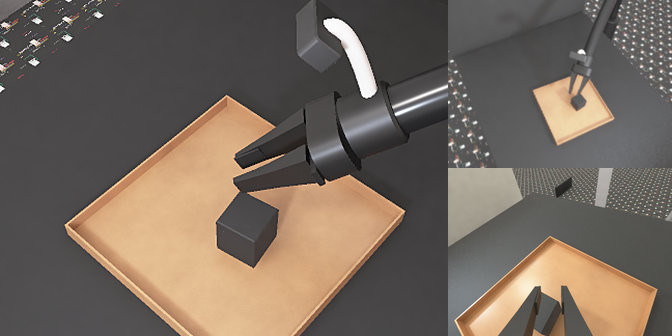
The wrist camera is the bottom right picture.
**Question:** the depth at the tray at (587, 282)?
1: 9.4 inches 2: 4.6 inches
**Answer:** 1

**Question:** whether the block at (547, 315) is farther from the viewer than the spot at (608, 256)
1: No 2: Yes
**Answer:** 1

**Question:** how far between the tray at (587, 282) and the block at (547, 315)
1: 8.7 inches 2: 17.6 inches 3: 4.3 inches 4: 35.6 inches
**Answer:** 3

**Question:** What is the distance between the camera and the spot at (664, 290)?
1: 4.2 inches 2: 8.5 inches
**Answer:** 2

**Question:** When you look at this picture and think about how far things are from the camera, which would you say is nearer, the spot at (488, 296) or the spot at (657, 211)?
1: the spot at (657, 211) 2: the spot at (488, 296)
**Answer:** 2

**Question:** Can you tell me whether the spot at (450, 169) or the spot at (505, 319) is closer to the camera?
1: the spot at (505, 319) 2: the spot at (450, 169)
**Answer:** 1

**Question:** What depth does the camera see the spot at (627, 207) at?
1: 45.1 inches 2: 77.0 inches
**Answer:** 2

